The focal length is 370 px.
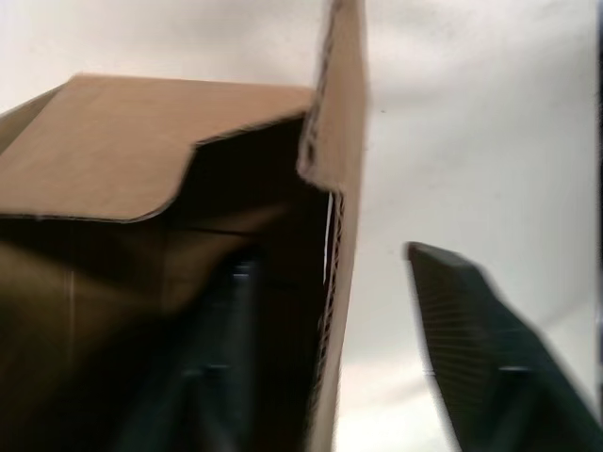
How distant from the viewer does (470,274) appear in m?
0.073

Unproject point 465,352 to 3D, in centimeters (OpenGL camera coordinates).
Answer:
(3.0, -2.3, -6.6)

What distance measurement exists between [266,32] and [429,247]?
10.2 cm

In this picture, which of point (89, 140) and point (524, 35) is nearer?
point (89, 140)

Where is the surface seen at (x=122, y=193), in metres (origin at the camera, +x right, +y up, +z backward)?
(-0.034, 0.006, -0.070)

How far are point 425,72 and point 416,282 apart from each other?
99 millimetres

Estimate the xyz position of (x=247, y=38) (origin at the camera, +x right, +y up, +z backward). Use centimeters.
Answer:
(-2.1, 7.1, -13.9)

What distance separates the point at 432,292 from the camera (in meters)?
0.083

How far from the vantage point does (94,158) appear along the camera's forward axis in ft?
0.248

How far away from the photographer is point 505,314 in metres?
0.066

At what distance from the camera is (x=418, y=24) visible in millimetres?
149

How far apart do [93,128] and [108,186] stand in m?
0.022

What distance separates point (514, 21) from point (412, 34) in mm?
48

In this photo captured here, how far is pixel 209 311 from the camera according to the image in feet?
0.219

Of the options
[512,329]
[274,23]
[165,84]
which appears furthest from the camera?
[274,23]

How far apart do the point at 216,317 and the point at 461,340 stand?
0.045 meters

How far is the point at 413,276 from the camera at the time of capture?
97 millimetres

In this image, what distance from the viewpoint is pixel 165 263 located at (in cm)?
12.8

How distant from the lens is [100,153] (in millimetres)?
76

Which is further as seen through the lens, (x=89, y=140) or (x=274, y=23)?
(x=274, y=23)

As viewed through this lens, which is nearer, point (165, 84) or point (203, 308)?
point (203, 308)

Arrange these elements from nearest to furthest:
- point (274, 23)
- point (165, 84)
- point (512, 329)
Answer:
point (512, 329)
point (165, 84)
point (274, 23)

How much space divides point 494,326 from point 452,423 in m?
0.026
